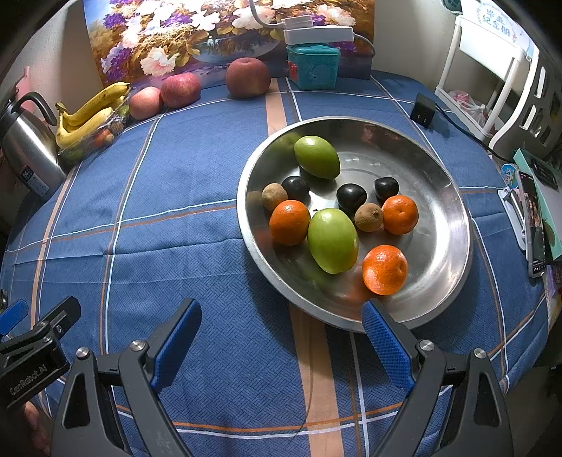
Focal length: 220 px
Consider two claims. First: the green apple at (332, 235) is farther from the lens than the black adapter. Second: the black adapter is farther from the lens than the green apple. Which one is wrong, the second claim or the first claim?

The first claim.

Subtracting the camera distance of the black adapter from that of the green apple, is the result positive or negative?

Negative.

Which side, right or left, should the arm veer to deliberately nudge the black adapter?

Right.

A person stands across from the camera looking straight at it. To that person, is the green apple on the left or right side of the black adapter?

Right.

